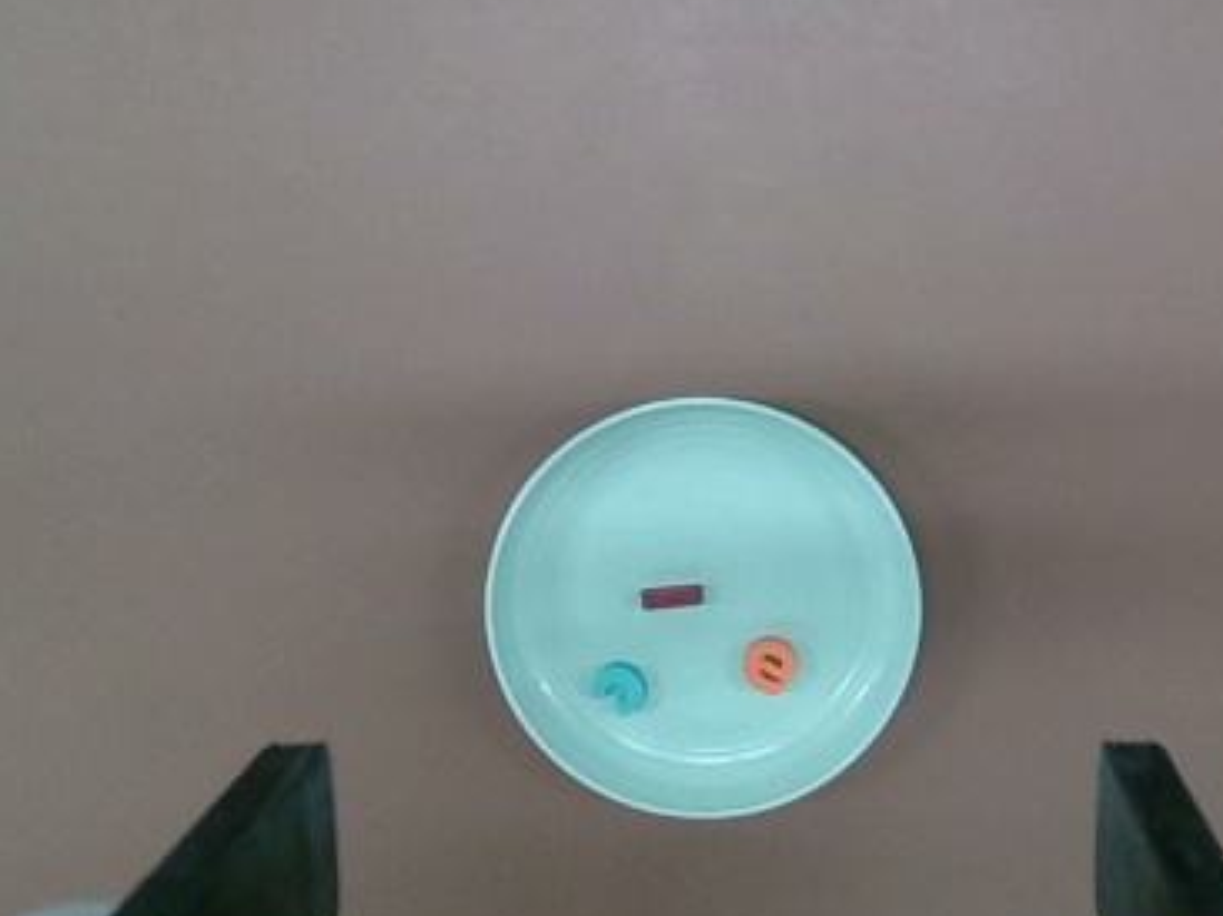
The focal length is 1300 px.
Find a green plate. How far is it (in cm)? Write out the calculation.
Pixel: (730, 499)
Edges: (486, 608), (920, 608)
Size in pixels = 920 − 486 = 434 px
True size ≈ 19.7 cm
Depth = focal length × true size ÷ size in pixels = 1300 × 19.7 ÷ 434 = 59.0 cm
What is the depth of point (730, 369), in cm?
60.3
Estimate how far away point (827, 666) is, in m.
0.607
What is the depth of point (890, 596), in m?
0.598
